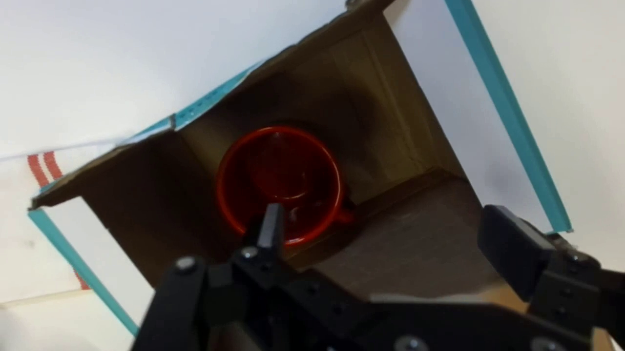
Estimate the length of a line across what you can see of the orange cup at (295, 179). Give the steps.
Real size: about 9.5 cm
Edge pixels: (220, 211), (336, 163)
Size in the image = sqrt((336 - 220)^2 + (211 - 163)^2) = 126 px
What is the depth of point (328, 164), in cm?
27.8
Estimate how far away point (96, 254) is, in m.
0.189
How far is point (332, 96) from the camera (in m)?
0.331
